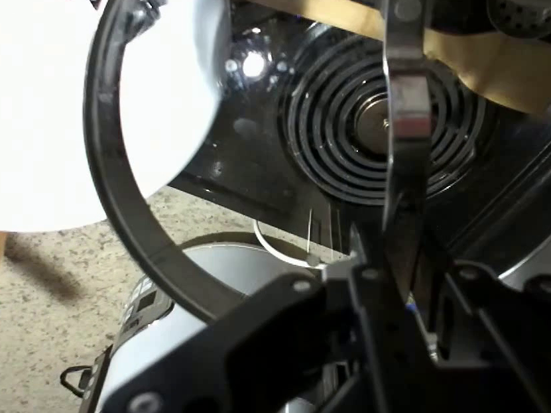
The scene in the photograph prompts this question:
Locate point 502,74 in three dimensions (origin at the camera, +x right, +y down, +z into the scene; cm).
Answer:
(19.5, -11.4, 40.8)

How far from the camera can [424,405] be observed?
0.242ft

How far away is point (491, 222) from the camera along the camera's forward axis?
20.33 inches

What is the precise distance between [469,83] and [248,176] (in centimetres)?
22.8

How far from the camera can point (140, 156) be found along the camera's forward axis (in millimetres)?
316

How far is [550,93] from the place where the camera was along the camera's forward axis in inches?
16.47

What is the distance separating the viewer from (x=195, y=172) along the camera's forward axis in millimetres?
499

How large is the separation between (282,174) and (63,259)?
1.058 feet

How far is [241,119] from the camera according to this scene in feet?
1.499

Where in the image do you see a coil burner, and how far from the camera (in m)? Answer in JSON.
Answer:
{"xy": [339, 122], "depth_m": 0.450}

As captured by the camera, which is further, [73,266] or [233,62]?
[73,266]

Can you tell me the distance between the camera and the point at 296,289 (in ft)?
0.389

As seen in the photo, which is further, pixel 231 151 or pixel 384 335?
pixel 231 151

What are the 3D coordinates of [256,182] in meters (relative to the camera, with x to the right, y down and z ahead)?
(-0.019, -0.025, 0.506)

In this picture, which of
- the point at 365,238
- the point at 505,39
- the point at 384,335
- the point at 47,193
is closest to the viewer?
the point at 384,335

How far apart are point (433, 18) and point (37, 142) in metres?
0.317

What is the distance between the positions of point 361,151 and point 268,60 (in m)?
0.128

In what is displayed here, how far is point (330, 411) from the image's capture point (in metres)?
0.085

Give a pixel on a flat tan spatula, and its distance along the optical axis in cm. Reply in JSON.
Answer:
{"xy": [493, 65], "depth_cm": 40.3}
